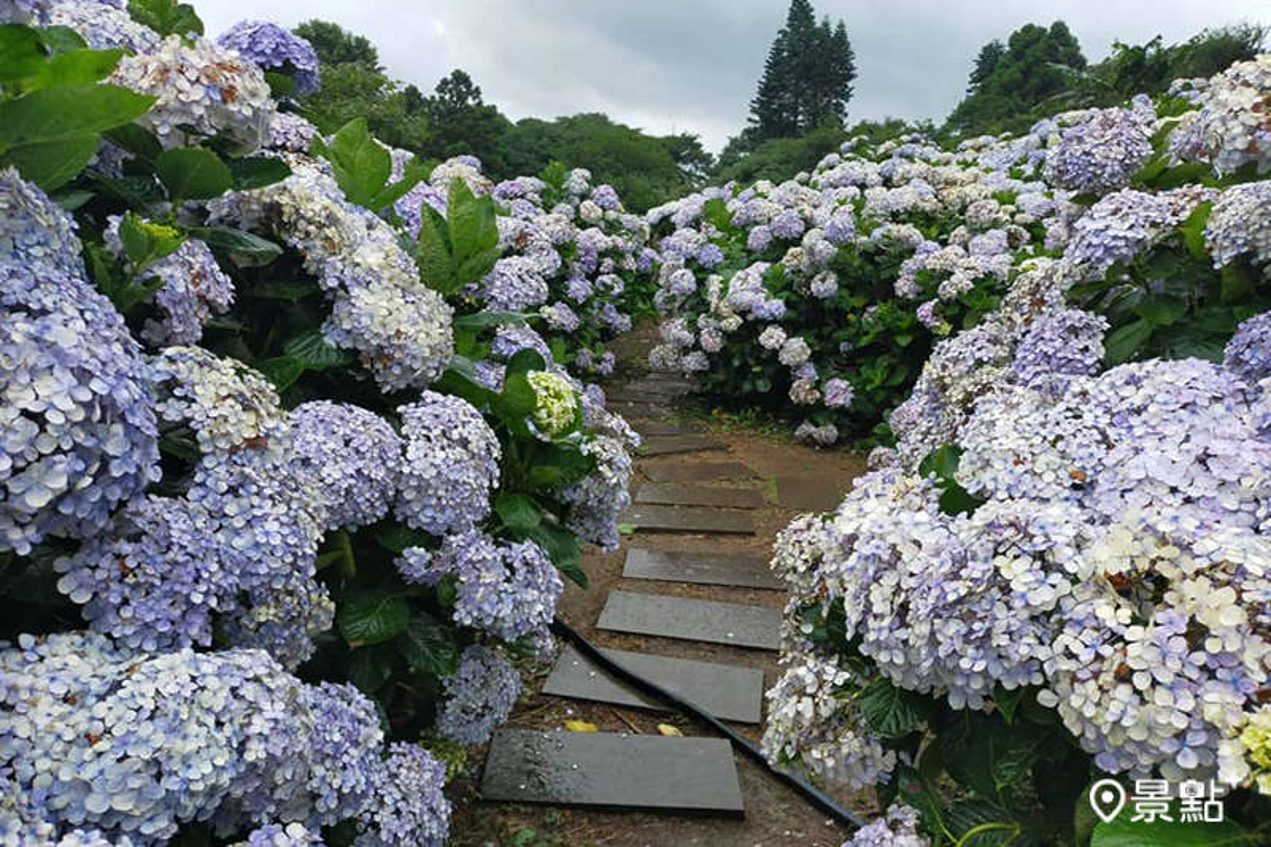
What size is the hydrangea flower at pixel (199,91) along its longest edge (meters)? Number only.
0.214

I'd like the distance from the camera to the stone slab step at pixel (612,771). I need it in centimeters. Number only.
233.2

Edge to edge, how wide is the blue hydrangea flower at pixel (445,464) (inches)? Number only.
5.5

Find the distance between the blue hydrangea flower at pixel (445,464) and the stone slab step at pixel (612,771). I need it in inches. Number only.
37.1

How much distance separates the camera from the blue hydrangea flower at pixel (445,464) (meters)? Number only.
1.673

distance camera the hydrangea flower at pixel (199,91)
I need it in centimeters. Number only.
153.2

